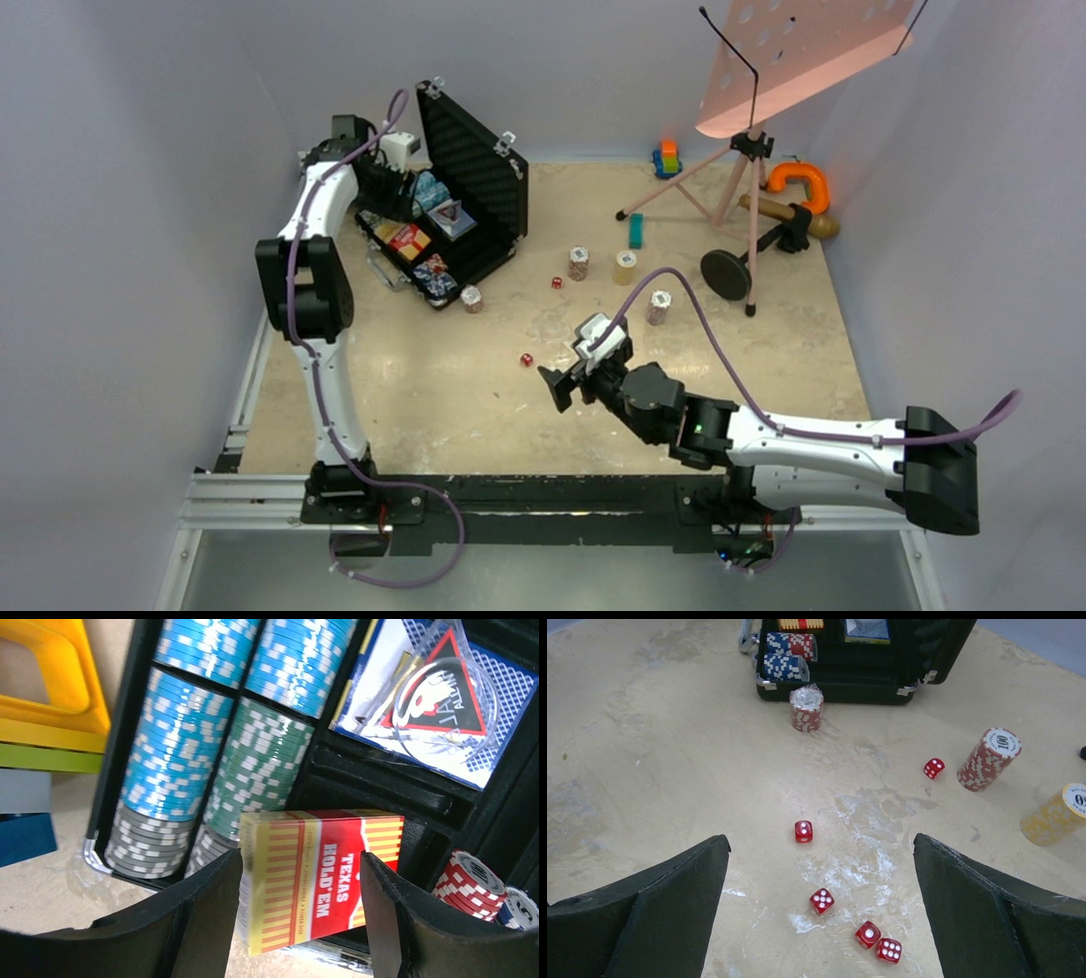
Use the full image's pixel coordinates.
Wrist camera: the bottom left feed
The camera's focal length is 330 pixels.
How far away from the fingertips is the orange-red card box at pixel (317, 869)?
1.8 cm

